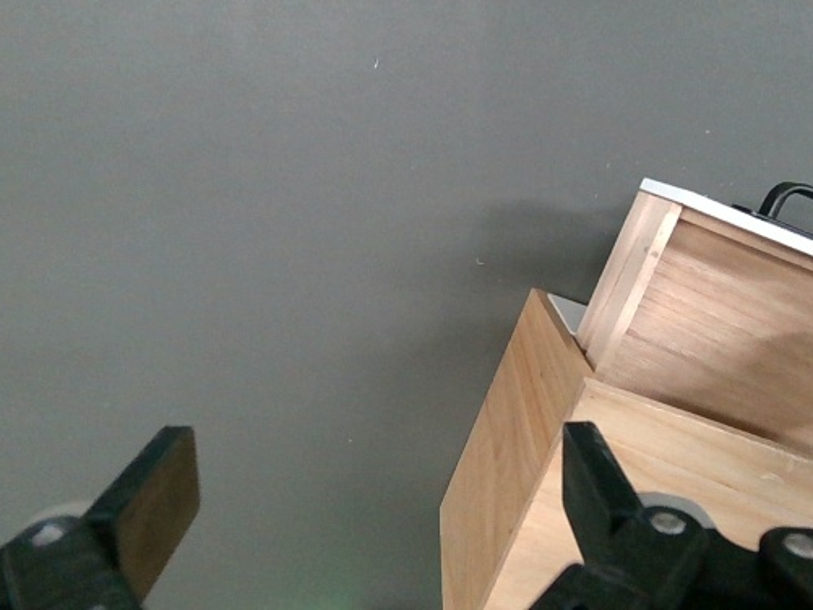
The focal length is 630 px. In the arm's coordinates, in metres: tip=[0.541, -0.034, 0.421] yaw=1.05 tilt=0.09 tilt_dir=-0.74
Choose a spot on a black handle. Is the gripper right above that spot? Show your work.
Black handle: pixel (786, 189)
Spot straight below the gripper: (420, 213)
Gap right in the picture: about 0.255 m
Gap up in the picture: about 0.037 m
Picture right, in the arm's axes = (cos(yaw), sin(yaw)) = (cos(1.05), sin(1.05)) = (0.498, 0.867)
Picture up, in the arm's axes = (-sin(yaw), cos(yaw)) = (-0.867, 0.498)
Move = gap right * picture right + gap up * picture up = 0.255 * (0.498, 0.867) + 0.037 * (-0.867, 0.498) = (0.095, 0.240) m
Target = tip + move = (0.541, -0.034) + (0.095, 0.240) = (0.636, 0.206) m
Length of the move = sqrt(0.095^2 + 0.240^2) = 0.258 m
Lined up (within 0.02 m)? 0.258 >= 0.02, so no
